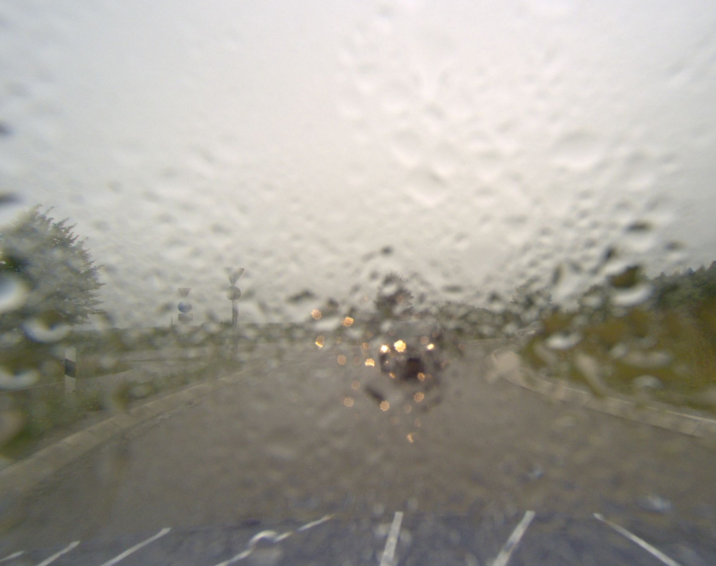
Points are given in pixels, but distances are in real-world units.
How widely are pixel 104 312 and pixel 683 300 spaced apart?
22492 mm

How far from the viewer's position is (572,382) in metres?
7.36

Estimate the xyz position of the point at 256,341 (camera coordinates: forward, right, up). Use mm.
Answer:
(37265, -9158, -5606)

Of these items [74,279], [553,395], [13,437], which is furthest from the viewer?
[74,279]

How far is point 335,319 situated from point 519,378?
2255cm

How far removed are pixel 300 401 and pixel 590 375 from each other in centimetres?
625

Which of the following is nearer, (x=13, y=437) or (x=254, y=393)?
(x=13, y=437)

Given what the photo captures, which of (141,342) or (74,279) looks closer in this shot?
(74,279)

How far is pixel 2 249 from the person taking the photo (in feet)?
50.7

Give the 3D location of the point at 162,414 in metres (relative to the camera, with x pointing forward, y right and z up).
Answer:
(7.26, -3.45, -2.39)

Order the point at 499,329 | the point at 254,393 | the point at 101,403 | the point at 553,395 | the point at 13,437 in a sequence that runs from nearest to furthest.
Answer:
the point at 13,437 → the point at 553,395 → the point at 101,403 → the point at 254,393 → the point at 499,329

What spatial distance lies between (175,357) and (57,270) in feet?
30.8

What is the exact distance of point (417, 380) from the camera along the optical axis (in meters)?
10.1

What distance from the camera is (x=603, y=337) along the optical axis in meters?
11.2

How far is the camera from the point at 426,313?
3684cm

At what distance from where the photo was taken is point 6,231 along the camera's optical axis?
15844mm

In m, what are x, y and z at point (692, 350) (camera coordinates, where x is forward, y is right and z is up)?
(8.07, 7.77, -1.53)

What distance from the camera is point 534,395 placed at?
6.78m

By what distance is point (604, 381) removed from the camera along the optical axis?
23.3 ft

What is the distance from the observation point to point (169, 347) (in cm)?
3254

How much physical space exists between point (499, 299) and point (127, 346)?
33.7 metres

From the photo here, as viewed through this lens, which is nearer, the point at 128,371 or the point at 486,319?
the point at 128,371

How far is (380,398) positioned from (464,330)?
90.5ft
